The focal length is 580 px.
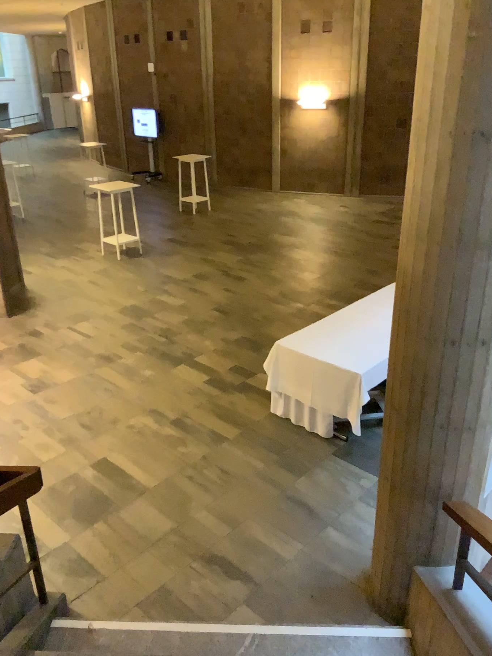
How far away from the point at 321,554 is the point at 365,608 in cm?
49

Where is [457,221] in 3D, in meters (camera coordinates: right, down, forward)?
(0.83, -0.42, 2.28)

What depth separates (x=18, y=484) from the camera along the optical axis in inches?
113

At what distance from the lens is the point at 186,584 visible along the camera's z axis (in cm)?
353

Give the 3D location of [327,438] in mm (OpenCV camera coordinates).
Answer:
(686, 931, 4893)

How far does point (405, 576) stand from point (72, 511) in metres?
2.32

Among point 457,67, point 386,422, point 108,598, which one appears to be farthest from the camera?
point 108,598

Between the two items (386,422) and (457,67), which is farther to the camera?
(386,422)

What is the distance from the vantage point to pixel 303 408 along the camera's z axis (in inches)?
195

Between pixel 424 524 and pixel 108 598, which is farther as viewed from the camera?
pixel 108 598

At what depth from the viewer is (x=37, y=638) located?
9.59 ft

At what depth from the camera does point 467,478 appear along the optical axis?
9.02 ft

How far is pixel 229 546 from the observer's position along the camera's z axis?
12.5 ft

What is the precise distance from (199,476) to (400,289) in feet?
8.42

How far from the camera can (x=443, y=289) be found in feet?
7.92

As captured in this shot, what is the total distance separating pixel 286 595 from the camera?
3.44 metres

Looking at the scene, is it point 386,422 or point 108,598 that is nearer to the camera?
point 386,422

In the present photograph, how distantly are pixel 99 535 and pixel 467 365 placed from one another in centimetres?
269

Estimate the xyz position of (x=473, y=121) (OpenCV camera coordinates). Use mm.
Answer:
(837, -760, 2127)

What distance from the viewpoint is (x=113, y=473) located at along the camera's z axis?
4.52 meters

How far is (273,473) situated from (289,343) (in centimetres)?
111

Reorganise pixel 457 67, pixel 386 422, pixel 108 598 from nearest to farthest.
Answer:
1. pixel 457 67
2. pixel 386 422
3. pixel 108 598

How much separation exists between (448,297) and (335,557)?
6.82 ft
